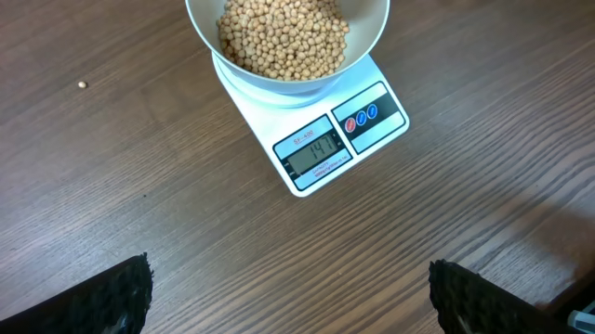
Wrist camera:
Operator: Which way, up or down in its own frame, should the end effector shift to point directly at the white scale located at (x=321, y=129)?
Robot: down
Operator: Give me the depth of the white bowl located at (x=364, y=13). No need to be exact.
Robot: 0.28 m
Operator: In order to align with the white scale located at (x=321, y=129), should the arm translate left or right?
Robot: right
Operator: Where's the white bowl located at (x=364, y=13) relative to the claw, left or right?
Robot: right
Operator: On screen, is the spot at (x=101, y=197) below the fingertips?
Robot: no
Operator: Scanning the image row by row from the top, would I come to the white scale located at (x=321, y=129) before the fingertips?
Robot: yes
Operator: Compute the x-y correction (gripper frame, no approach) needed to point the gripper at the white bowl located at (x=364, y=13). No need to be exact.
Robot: right 0.06 m, then up 0.08 m
